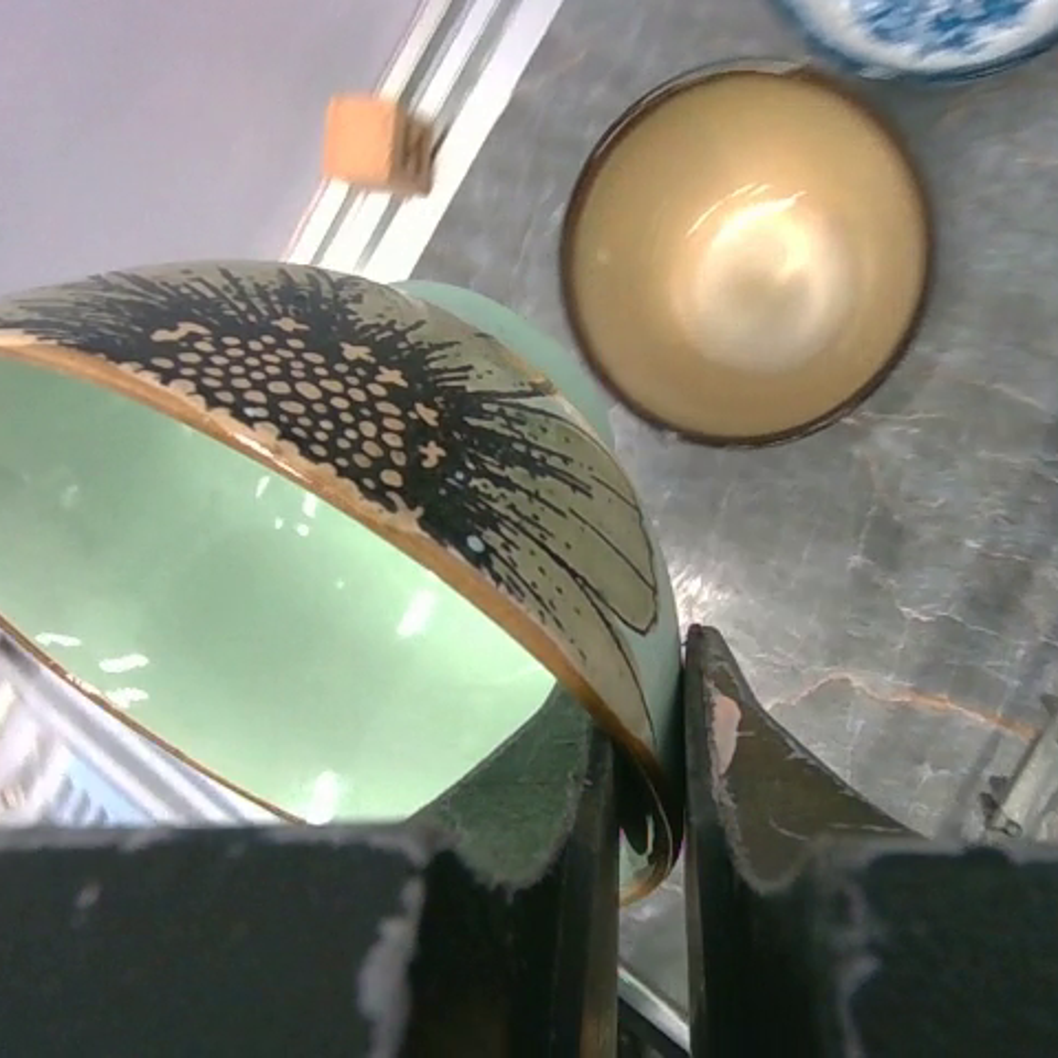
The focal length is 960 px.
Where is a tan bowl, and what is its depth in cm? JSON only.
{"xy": [743, 252], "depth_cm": 32.4}
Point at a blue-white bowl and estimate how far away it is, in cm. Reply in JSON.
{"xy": [933, 42], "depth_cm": 30.2}
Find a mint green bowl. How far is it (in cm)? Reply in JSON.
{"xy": [400, 589], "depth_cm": 17.6}
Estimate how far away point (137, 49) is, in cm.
30.1
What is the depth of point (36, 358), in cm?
8.7
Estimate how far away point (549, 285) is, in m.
0.355
